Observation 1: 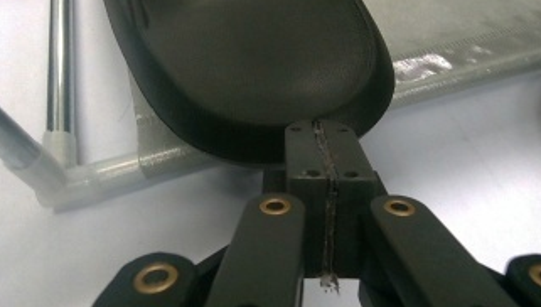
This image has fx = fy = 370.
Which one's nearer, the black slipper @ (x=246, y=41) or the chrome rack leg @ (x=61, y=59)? The black slipper.
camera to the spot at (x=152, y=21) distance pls 14 centimetres.
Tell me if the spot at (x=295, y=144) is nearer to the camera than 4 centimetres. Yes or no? No.
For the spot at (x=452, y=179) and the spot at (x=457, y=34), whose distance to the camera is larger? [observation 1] The spot at (x=457, y=34).
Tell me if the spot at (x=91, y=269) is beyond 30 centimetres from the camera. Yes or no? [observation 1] No.
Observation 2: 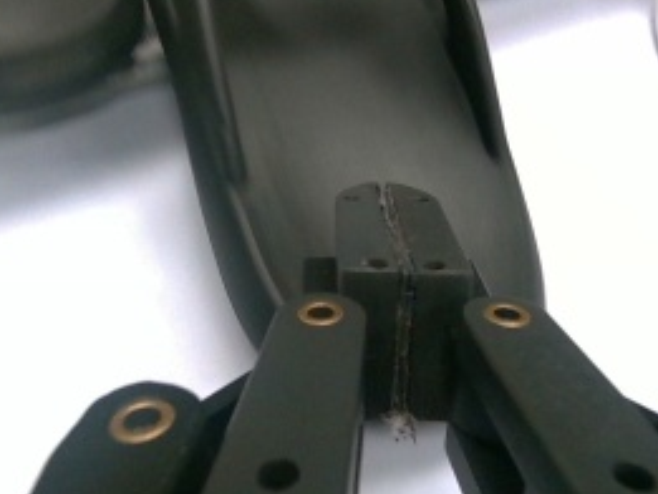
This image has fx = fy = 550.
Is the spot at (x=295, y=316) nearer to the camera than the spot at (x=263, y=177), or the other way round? The spot at (x=295, y=316).
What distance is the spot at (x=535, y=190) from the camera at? 19 centimetres.
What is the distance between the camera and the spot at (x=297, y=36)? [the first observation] 13 centimetres.
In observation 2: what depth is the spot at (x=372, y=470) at 14 centimetres.
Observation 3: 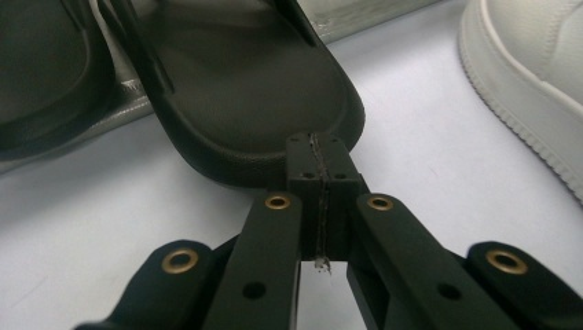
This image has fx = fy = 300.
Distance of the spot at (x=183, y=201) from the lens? 15 centimetres.
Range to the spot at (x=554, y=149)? 15 centimetres.
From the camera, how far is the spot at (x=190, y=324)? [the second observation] 15 centimetres.
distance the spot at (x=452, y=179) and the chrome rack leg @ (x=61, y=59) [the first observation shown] 18 centimetres.
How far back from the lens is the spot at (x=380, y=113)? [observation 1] 12 centimetres.
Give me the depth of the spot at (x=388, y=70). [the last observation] 21 centimetres.
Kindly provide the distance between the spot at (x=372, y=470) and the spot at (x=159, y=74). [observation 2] 16 centimetres.
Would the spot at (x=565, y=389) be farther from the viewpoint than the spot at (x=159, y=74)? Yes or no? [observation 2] No.
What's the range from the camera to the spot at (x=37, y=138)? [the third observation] 13 centimetres.
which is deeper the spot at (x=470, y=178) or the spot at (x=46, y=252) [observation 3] The spot at (x=470, y=178).
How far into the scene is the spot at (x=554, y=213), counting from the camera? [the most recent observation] 15 centimetres.
